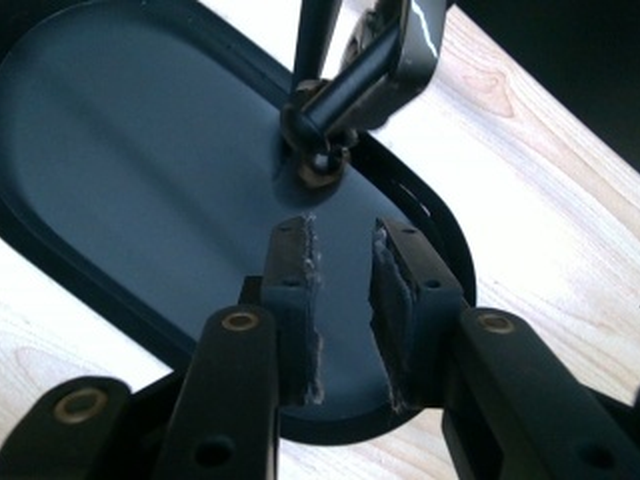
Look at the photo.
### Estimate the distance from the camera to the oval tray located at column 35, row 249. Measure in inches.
9.2in.

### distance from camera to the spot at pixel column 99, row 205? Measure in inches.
9.4in.

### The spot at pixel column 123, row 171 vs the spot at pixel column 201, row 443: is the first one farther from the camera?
Yes.

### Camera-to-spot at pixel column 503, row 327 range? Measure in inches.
2.8in.

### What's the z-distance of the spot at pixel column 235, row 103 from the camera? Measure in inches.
9.6in.

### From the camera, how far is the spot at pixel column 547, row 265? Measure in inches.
10.5in.

